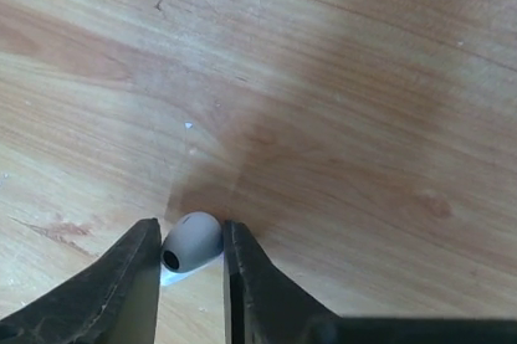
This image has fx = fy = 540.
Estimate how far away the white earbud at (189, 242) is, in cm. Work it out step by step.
Real size ≈ 1.3 cm
Edges: (177, 223), (204, 264)
Size in pixels = √((204 - 177)² + (264 - 223)²) = 49 px
Depth = focal length · real size / size in pixels = 540 · 1.3 / 49 = 14.3 cm
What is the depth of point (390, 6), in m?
0.111
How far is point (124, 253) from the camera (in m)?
0.113
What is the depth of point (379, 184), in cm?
13.0
